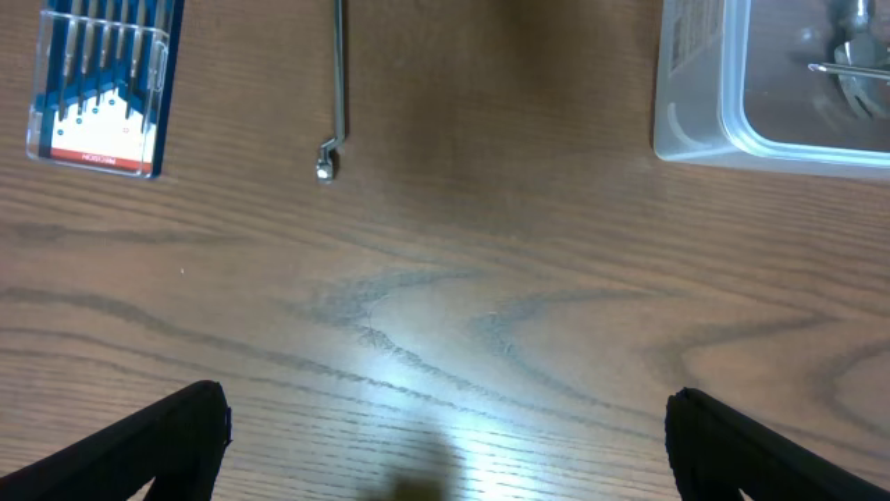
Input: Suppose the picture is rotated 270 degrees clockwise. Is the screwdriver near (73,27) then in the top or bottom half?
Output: bottom
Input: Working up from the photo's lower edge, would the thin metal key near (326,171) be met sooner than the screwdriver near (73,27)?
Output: yes
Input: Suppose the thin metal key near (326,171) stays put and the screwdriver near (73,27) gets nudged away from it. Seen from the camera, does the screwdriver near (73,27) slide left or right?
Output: left
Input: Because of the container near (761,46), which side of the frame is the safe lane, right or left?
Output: left
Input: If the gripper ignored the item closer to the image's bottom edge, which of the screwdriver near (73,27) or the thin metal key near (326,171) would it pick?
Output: the screwdriver
